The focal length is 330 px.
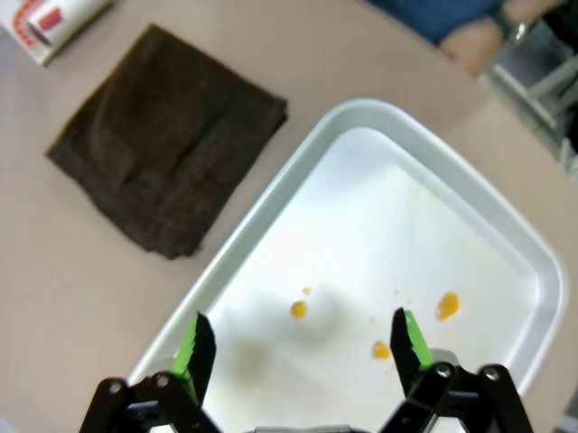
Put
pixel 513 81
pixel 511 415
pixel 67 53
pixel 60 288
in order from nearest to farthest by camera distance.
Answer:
pixel 511 415 < pixel 60 288 < pixel 67 53 < pixel 513 81

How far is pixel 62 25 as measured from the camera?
0.23 m

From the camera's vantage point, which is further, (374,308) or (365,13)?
(365,13)

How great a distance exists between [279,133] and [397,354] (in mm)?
201

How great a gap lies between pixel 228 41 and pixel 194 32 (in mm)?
37

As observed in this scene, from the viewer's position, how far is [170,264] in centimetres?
24.1

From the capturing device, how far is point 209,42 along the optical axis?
0.27 metres

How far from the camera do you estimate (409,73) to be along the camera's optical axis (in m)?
0.29

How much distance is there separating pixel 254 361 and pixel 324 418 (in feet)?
0.25

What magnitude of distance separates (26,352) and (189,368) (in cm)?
24.3

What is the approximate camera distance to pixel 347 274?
251 millimetres

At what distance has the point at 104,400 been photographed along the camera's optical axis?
76mm

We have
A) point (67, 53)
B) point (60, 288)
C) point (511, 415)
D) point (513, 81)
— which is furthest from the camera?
point (513, 81)

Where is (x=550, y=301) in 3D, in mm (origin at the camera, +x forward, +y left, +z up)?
(253, -268, -80)

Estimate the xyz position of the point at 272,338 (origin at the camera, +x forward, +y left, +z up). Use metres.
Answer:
(0.237, 0.012, -0.087)

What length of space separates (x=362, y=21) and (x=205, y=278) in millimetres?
296

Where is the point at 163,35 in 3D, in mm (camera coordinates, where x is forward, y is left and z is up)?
(261, 119, 179)

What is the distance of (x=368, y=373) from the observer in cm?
24.1

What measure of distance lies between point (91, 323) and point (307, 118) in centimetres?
25.0

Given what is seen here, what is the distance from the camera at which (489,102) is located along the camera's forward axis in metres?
0.30

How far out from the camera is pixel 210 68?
0.853ft

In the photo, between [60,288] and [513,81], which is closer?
[60,288]
